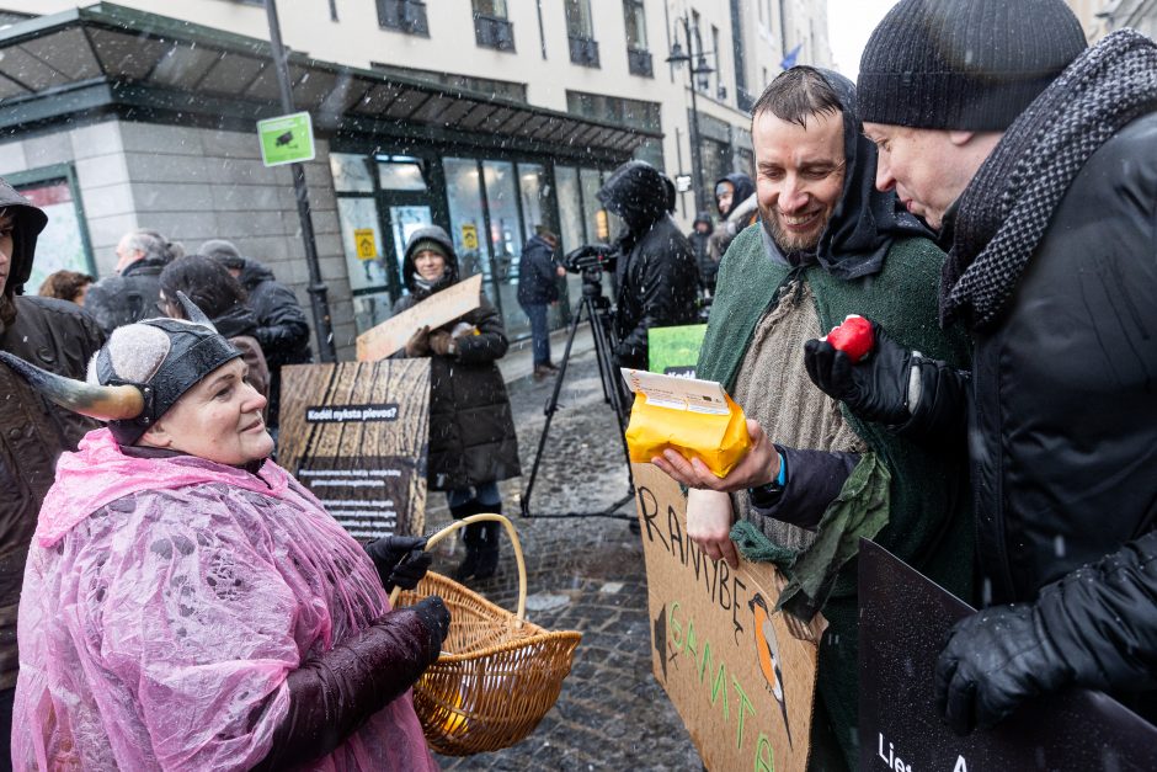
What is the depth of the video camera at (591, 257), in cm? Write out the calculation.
Edge pixels: (563, 259), (618, 258)
Physical span ≈ 33.0 cm
Apparent span = √((618 - 563)² + (259 - 258)²) = 55 px
Focal length ≈ 780 px
Depth = focal length × physical span / apparent span = 780 × 33.0 / 55 = 468.0 cm
